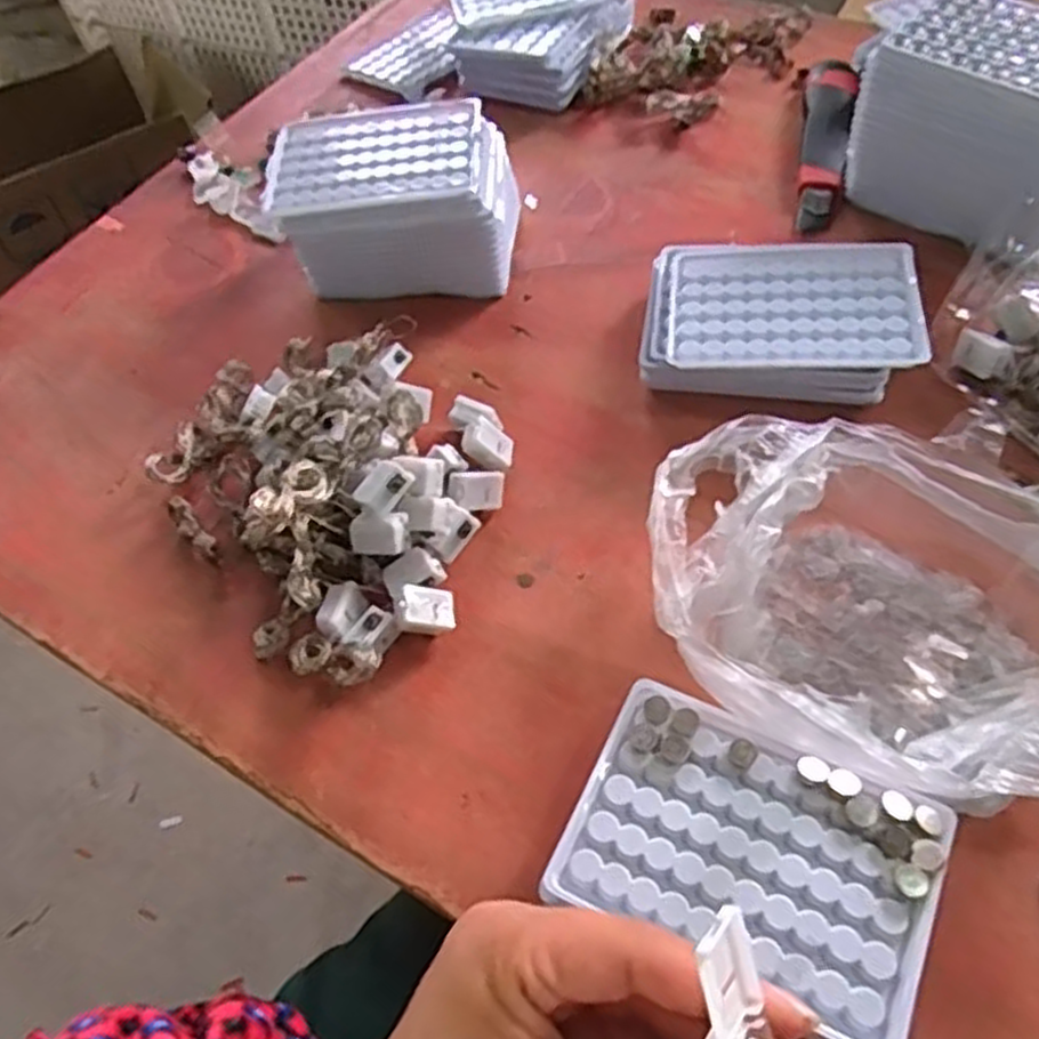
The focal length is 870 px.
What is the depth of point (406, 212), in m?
0.515
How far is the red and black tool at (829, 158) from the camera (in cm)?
59.3
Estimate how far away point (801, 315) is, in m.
0.467
